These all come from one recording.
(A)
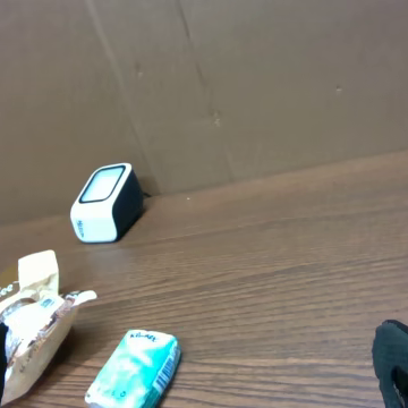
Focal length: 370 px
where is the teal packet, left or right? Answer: Left.
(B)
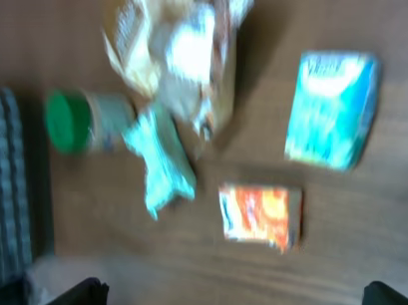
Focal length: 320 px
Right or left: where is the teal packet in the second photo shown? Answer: Right.
